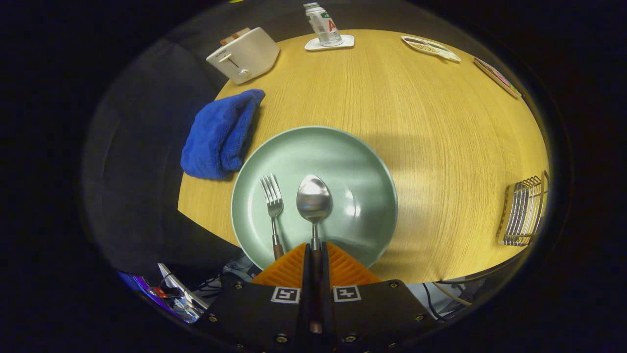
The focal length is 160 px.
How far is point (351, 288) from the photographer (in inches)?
2.58

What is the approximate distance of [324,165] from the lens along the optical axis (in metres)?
0.173

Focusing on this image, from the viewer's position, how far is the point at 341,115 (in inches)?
7.53

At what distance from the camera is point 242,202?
18.7 centimetres

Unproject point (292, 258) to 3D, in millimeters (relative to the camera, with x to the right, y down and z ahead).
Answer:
(-20, 73, 109)

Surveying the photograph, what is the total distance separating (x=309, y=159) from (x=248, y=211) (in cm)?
10.9

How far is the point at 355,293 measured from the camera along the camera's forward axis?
0.060 meters

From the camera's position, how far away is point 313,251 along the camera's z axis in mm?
122

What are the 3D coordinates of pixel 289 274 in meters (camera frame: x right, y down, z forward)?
(-0.020, 0.075, 0.089)

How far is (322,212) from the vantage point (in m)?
0.157

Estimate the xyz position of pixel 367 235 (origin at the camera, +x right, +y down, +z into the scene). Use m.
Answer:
(0.050, 0.066, 0.146)

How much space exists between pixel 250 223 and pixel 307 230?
0.078 m

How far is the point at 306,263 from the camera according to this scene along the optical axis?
10.3 centimetres

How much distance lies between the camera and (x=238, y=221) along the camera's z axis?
17.7cm
